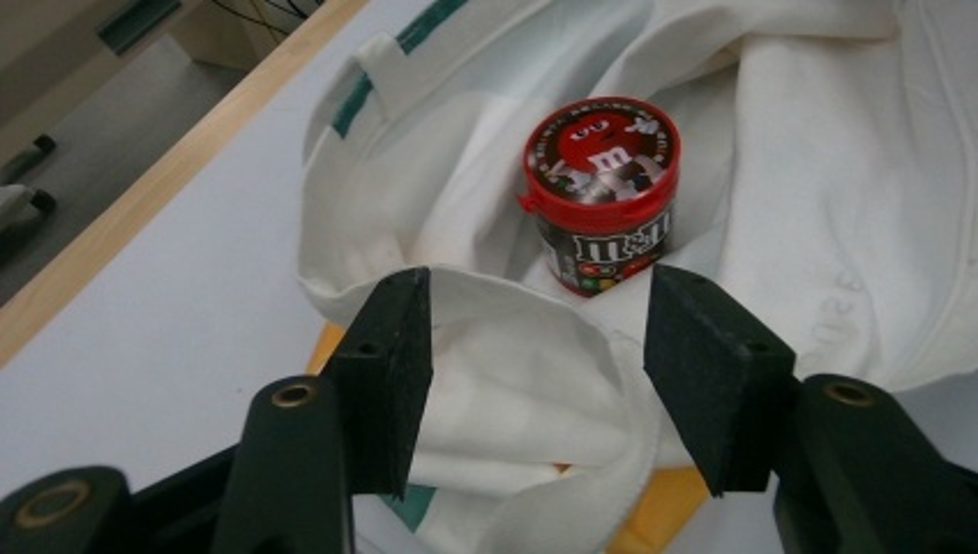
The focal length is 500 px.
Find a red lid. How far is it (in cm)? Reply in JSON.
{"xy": [603, 148], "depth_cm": 20.2}
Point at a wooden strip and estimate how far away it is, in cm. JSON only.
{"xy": [42, 298], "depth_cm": 38.4}
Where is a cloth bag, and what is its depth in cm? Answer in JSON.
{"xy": [817, 93], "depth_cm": 23.2}
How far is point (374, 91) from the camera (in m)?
0.224
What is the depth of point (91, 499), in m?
0.052
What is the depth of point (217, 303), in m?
0.311
